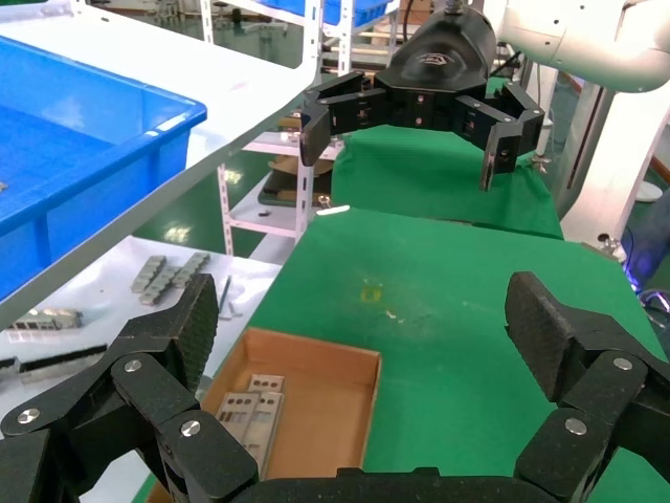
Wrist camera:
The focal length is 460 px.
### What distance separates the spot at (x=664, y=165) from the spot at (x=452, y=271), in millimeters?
3450 millimeters

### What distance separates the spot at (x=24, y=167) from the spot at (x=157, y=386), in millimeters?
392 millimeters

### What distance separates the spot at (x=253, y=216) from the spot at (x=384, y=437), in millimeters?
1432 millimeters

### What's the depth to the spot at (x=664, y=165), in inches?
132.5 inches

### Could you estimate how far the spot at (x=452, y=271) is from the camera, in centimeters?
80.9 centimeters

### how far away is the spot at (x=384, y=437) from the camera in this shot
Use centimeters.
52.4 centimeters

